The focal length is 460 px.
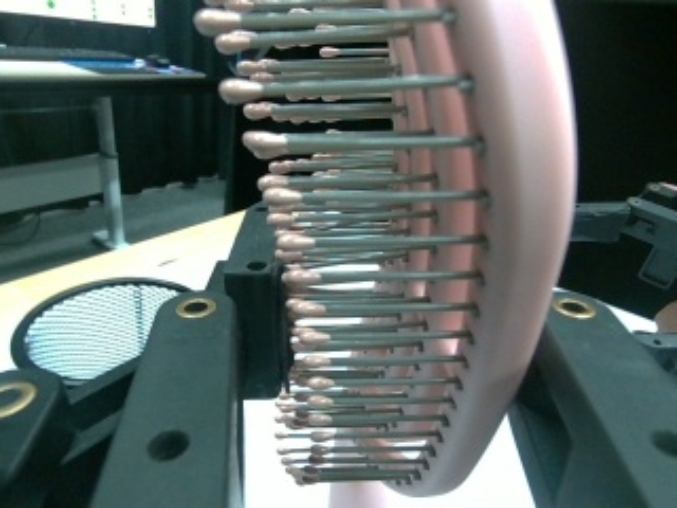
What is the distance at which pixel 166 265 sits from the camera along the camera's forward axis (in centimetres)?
47.3

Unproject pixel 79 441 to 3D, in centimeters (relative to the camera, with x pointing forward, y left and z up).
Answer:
(6.1, 3.5, -2.6)

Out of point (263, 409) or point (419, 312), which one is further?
point (263, 409)

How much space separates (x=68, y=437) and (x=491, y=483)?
0.923 ft

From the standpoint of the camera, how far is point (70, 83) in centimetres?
102.9

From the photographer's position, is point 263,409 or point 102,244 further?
point 102,244

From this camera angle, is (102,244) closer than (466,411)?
No

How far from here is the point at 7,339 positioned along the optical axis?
34.1 cm

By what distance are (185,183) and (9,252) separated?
38.38 inches

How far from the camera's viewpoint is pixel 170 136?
2.326 metres

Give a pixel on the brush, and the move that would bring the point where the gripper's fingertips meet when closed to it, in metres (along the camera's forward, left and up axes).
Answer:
(500, 212), offset (-0.052, -0.014, 0.007)

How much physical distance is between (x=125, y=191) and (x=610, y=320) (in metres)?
2.480

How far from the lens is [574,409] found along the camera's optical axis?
61 millimetres

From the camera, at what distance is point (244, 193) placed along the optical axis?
1598mm

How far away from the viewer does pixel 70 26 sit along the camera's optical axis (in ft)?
4.898

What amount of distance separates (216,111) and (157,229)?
2.687ft

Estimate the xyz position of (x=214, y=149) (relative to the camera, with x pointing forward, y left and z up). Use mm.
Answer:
(2541, 692, 584)

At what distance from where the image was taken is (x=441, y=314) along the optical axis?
0.072 meters
